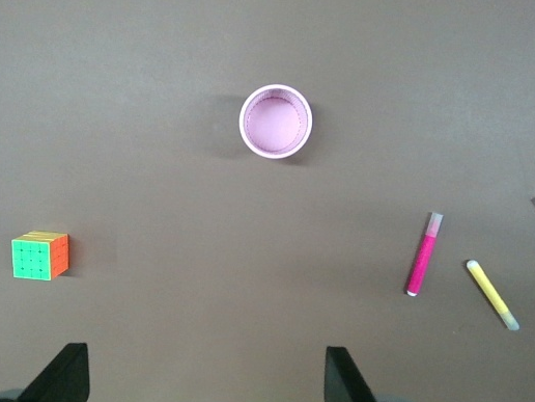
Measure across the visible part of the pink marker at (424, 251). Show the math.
Real span ≈ 13.3 cm
Endpoints: (410, 295), (438, 213)
Apparent span = √((438 − 410)² + (295 − 213)²) = 87 px
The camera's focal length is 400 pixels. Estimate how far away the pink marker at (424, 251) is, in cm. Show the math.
Distance = focal length × real span / apparent span = 400 × 13.3 / 87 = 61.1 cm
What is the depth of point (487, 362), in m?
0.637
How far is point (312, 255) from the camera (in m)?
0.625
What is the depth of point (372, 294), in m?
0.630
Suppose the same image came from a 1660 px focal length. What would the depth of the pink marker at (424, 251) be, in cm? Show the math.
Distance = focal length × real span / apparent span = 1660 × 13.3 / 87 = 253.8 cm
